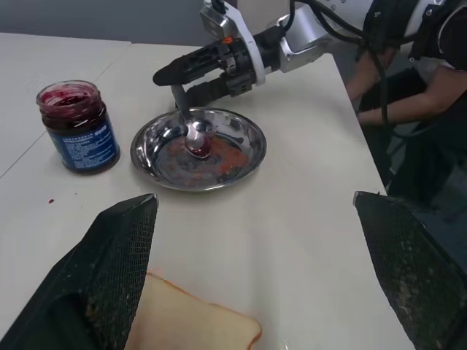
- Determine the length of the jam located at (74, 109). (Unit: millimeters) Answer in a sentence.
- My estimate is 91 millimetres.
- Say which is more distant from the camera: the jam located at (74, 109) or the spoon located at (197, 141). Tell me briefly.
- Probably the spoon.
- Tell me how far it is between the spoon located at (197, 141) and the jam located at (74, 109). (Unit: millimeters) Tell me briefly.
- 124 millimetres
